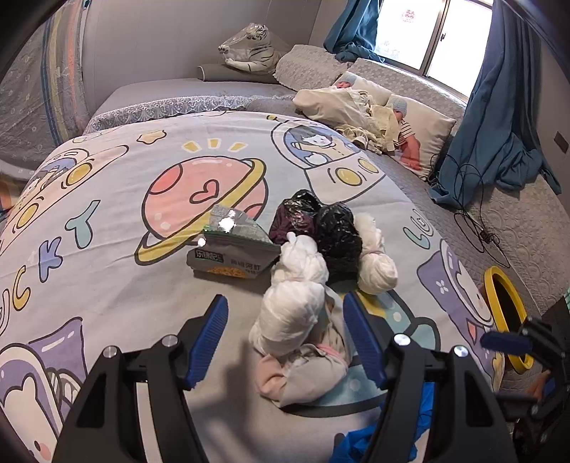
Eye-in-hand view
Am I right that the foil pouch near column 231, row 246 is wider than 10 cm?
1: No
2: Yes
-> 1
What is the true 3D distance from the trash pile mid-blanket near column 293, row 315 to the foil pouch near column 231, row 246?
1: 7 cm
2: 11 cm
3: 31 cm
4: 19 cm
-> 1
Nearer to camera: the foil pouch near column 231, row 246, or the trash pile mid-blanket near column 293, row 315?
1: the trash pile mid-blanket
2: the foil pouch
-> 1
